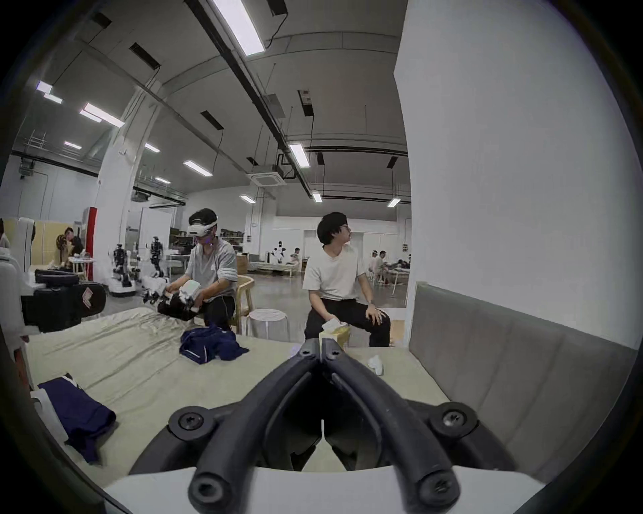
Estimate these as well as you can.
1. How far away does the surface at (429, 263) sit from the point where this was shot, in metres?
The depth is 1.063 metres.
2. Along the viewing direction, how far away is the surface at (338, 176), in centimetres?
Roughly 937.6 centimetres.
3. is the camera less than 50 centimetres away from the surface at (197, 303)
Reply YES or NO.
NO.
